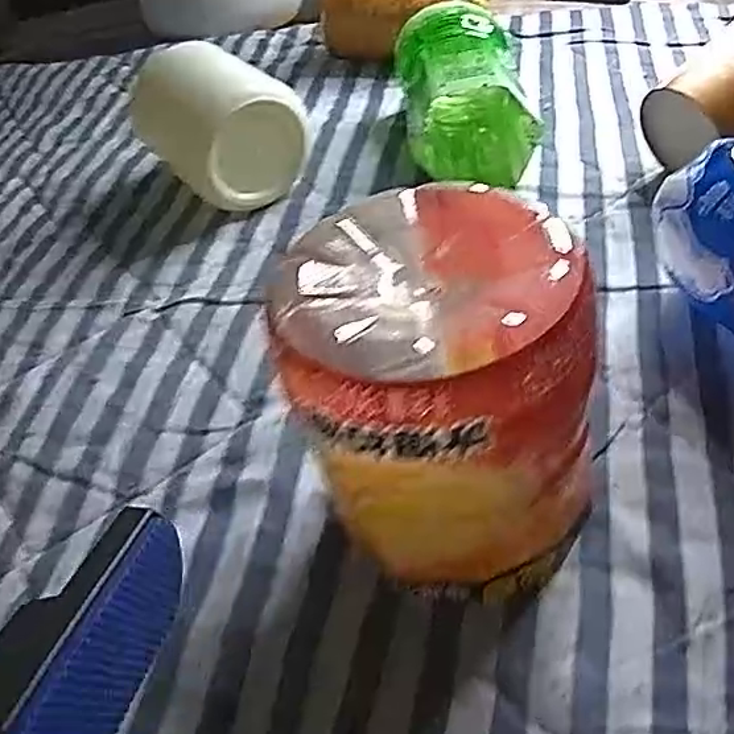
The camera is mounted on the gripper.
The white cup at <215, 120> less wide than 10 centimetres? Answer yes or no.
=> yes
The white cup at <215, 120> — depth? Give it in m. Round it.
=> about 0.39 metres
